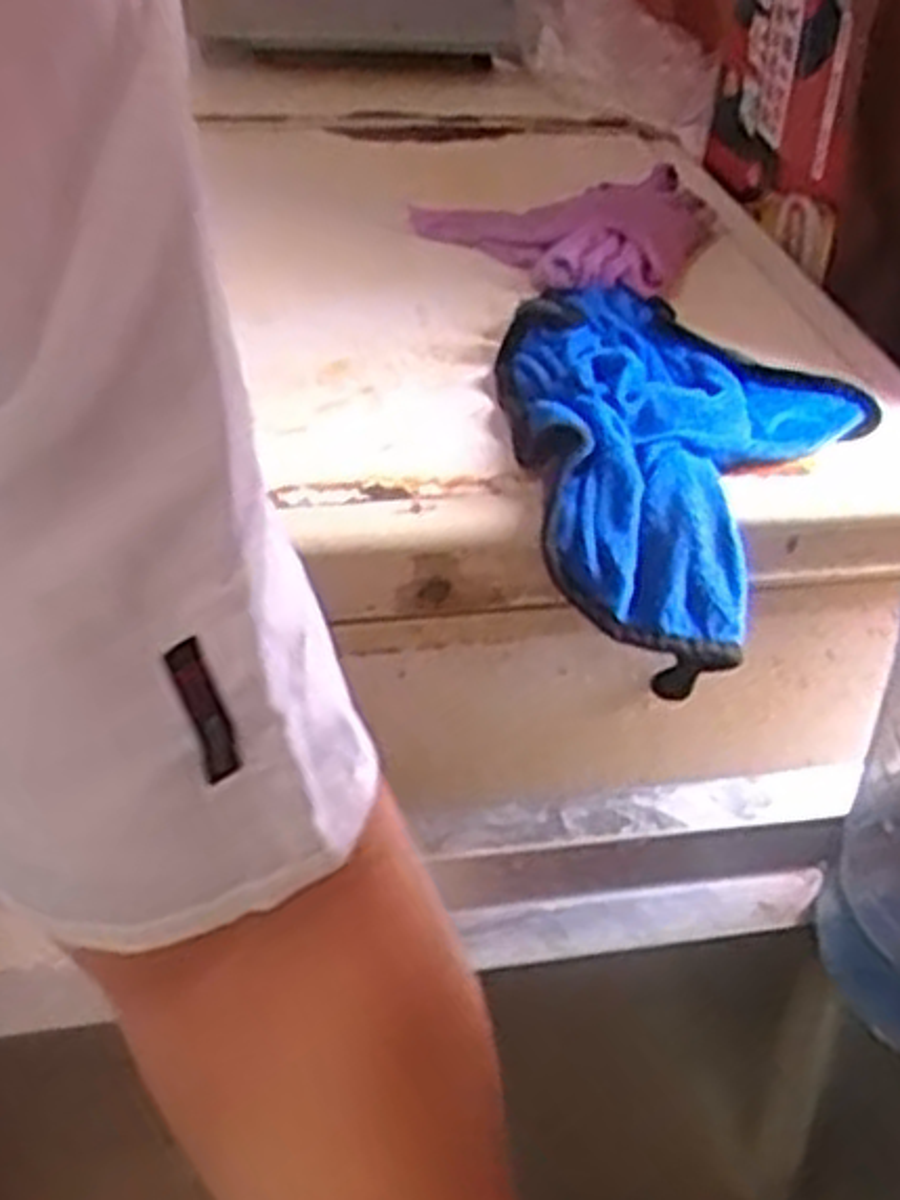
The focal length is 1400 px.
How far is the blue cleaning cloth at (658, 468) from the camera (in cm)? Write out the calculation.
Edges: (526, 298), (802, 458)
Physical span ~ 16.1 cm
Span in the image = sqrt((802 - 526)**2 + (458 - 298)**2) = 319 px
Distance from the camera = focal length * physical span / span in the image = 1400 * 16.1 / 319 = 70.7 cm
